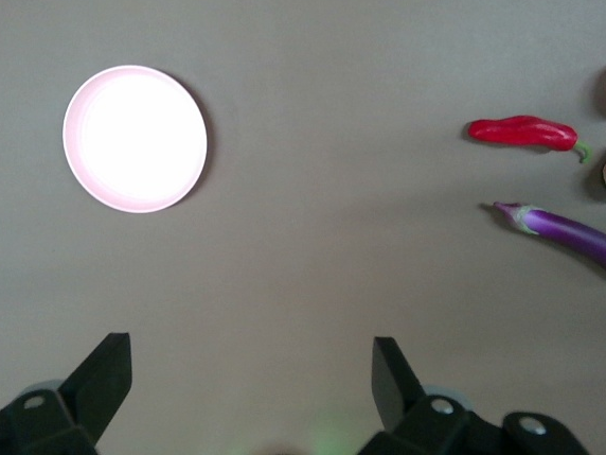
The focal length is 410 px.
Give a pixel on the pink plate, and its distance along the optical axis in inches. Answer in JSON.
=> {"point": [135, 138], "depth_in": 22.5}
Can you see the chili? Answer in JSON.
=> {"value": true}
